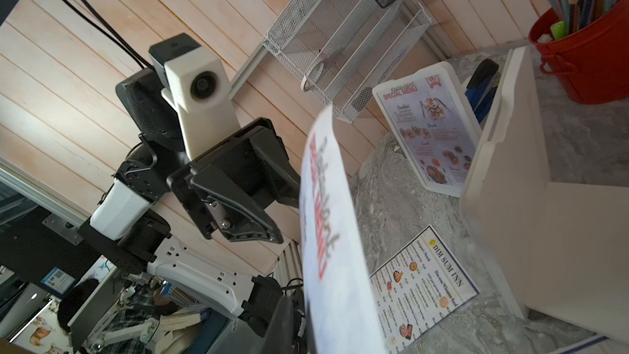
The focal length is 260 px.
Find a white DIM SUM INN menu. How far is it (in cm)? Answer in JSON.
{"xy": [422, 285], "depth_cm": 41.3}
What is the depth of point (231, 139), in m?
0.213
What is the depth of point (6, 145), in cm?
69.4
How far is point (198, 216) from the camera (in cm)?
21.7
